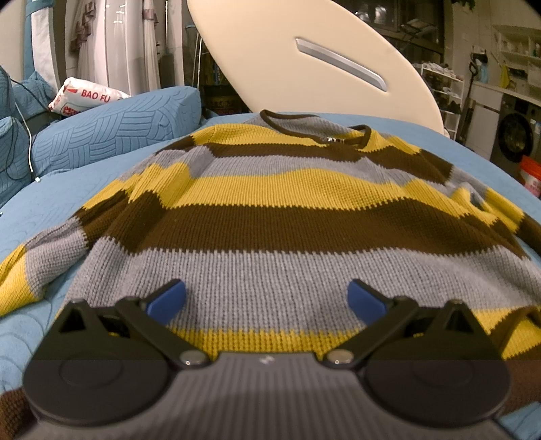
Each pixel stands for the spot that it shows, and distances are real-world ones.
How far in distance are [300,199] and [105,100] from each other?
3.162 ft

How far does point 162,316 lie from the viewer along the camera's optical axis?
0.106 m

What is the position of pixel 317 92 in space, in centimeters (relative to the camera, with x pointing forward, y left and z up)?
(79.1, -17.6, 47.7)

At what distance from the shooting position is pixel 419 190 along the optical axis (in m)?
0.249

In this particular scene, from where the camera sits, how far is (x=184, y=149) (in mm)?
394

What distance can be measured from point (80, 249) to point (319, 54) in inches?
34.32

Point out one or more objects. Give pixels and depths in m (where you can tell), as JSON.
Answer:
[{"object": "knit sweater", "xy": [270, 216], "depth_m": 0.230}, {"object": "washing machine", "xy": [514, 135]}, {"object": "white bag", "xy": [80, 96], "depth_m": 0.687}, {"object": "blue pillow", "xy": [112, 132], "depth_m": 0.566}, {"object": "cream oval board", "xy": [304, 57], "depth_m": 0.705}, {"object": "blue quilted cover", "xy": [68, 210], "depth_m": 0.290}]

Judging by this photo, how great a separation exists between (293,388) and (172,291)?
0.288ft

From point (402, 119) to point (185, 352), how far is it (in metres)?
1.084

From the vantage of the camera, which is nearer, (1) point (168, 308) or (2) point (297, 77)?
(1) point (168, 308)

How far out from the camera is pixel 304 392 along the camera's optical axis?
4.8cm

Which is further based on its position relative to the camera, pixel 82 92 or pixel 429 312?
pixel 82 92

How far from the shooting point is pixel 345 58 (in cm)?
70.6

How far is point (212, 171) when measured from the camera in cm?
32.2

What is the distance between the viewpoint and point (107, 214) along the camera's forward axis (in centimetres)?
22.5

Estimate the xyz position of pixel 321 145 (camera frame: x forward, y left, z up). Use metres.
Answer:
(0.413, -0.092, 0.141)

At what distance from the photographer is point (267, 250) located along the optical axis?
7.61 inches

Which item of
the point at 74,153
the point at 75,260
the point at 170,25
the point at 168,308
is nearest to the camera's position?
the point at 168,308
